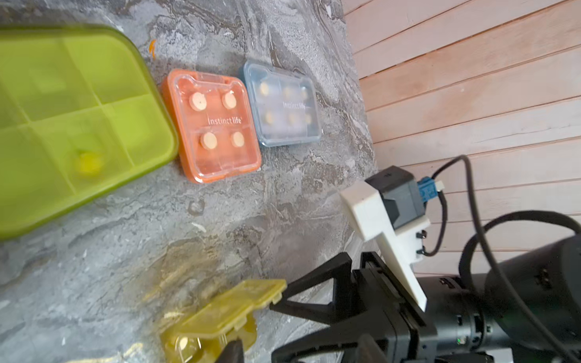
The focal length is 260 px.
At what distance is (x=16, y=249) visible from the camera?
0.116 metres

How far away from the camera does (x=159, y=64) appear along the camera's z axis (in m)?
0.181

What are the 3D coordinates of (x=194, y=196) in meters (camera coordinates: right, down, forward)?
(-0.067, 0.010, 0.188)

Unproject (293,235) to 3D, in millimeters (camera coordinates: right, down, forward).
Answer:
(4, 54, 276)

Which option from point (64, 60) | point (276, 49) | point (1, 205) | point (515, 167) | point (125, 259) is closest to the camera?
point (1, 205)

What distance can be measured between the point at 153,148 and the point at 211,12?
0.438ft

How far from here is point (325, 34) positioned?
39.5cm

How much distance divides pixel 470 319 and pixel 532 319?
4.1 cm

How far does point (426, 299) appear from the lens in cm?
18.6

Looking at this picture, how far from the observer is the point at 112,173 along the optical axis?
13.0 cm

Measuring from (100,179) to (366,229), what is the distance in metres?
0.145

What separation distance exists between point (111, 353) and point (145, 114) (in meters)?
0.119

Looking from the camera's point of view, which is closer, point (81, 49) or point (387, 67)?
point (81, 49)

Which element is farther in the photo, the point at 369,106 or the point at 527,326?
the point at 369,106

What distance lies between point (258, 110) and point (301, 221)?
0.123 metres

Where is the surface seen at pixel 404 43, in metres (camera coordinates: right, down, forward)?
(0.223, -0.250, 0.526)

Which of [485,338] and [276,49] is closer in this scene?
[485,338]

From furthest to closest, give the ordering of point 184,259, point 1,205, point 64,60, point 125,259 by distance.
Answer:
1. point 184,259
2. point 125,259
3. point 64,60
4. point 1,205

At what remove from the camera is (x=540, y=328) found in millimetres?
145

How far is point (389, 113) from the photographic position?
58.3cm

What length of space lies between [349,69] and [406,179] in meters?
0.351

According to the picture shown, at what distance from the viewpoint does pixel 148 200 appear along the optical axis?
163 mm

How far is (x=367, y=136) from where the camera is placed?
0.504 meters
